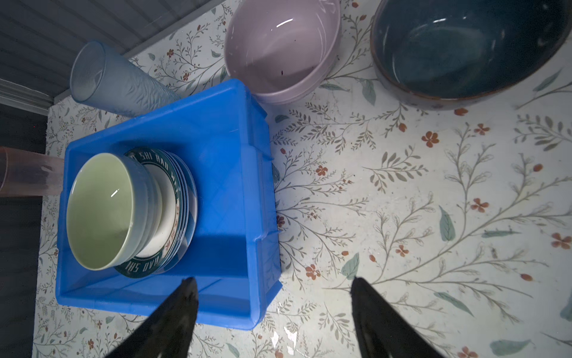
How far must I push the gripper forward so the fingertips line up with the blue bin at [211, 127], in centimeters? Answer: about 25 cm
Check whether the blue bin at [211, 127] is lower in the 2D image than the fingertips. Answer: no
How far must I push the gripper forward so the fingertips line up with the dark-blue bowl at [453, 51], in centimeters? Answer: about 20 cm
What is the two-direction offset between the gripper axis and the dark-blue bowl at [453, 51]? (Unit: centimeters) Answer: 21 cm right, 10 cm up
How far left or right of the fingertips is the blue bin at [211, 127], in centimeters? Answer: 10 cm left
